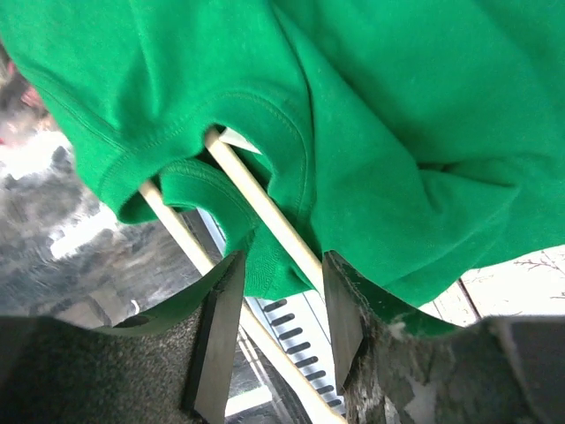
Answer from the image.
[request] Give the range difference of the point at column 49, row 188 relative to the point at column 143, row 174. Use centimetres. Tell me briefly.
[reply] The gap is 8.6 cm.
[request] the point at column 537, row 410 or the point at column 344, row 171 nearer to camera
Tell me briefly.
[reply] Closer: the point at column 537, row 410
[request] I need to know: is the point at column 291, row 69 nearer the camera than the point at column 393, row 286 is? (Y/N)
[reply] Y
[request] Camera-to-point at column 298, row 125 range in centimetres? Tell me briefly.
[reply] Roughly 15.8 cm from the viewpoint.
